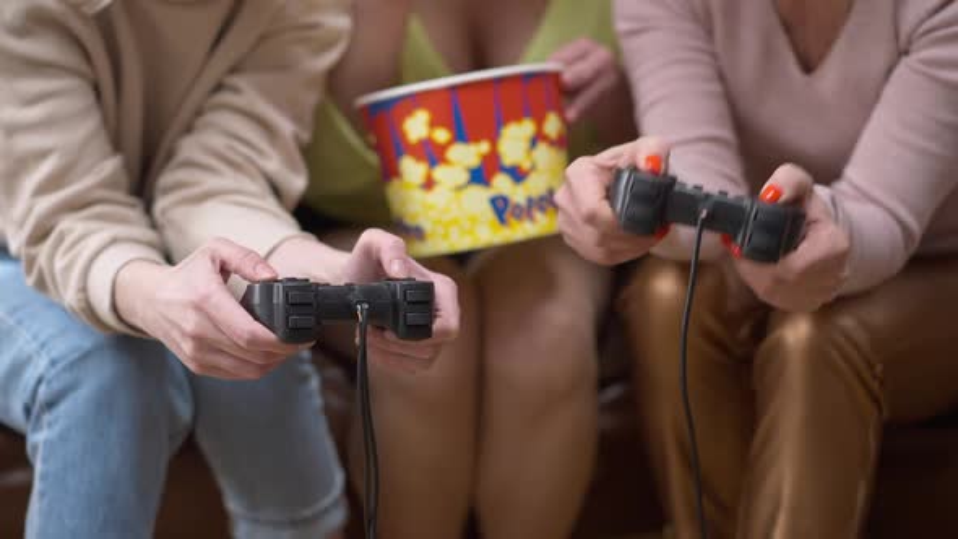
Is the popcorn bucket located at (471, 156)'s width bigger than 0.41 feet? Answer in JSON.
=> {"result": true}
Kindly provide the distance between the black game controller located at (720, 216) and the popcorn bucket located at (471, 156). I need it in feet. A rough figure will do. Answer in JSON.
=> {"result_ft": 1}
